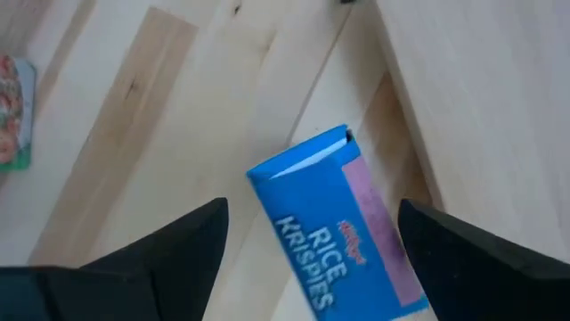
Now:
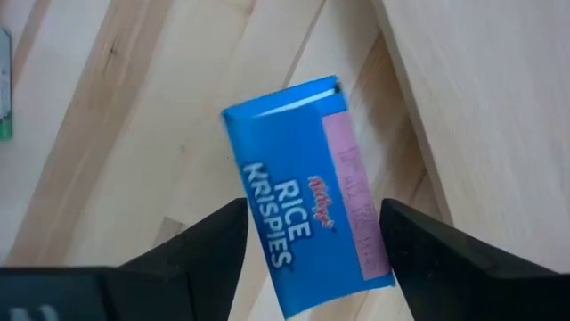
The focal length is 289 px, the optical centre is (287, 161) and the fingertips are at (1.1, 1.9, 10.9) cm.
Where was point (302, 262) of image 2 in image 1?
[343, 300]
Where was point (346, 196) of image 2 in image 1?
[373, 233]
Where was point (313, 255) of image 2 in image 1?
[353, 292]
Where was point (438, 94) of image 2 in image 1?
[444, 134]
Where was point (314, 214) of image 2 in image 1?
[347, 254]
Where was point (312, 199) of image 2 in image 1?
[343, 241]
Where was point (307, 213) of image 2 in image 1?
[341, 254]
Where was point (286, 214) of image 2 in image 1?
[322, 259]
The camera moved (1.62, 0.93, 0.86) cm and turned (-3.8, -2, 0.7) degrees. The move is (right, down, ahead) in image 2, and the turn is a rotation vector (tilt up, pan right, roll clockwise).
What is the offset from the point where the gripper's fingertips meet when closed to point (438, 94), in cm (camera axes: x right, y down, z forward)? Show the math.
Match in image 1: (444, 134)
Lens distortion: small
Corrected for the turn = (444, 134) rotated by (3.8, 2, -0.7) degrees = (458, 112)
Disparity in x = 458 - 438 = 20 px
Pixels from centre = 458 - 287 = 171 px
Depth = (focal length * move right - pixels from centre * move ahead) / disparity = (289 * 1.62 - 171 * 0.86) / 20 = (468.18 - 147.06) / 20 = 321.12 / 20 = 16.1 cm
Right of the camera = (x - centre x) * depth / focal length = (438 - 287) * 16.1 / 289 = 8.4 cm
Down from the camera = (y - centre y) * depth / focal length = (94 - 161) * 16.1 / 289 = -3.7 cm
Offset = (right, down, depth) - fingertips = (8.4, -3.7, 16.1) - (1.1, 1.9, 10.9) = (7.3, -5.6, 5.2) cm
Between the fingers? no
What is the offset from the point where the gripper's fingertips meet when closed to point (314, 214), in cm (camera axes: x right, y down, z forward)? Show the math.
Match in image 1: (347, 254)
Lens distortion: small
Corrected for the turn = (347, 254) rotated by (3.8, 2, -0.7) degrees = (357, 233)
Disparity in x = 357 - 314 = 43 px
Pixels from centre = 357 - 287 = 70 px
Depth = (focal length * move right - pixels from centre * move ahead) / disparity = (289 * 1.62 - 70 * 0.86) / 43 = (468.18 - 60.2) / 43 = 407.98 / 43 = 9.5 cm
Right of the camera = (x - centre x) * depth / focal length = (314 - 287) * 9.5 / 289 = 0.9 cm
Down from the camera = (y - centre y) * depth / focal length = (214 - 161) * 9.5 / 289 = 1.7 cm
Offset = (right, down, depth) - fingertips = (0.9, 1.7, 9.5) - (1.1, 1.9, 10.9) = (-0.2, -0.2, -1.4) cm
Between the fingers? yes
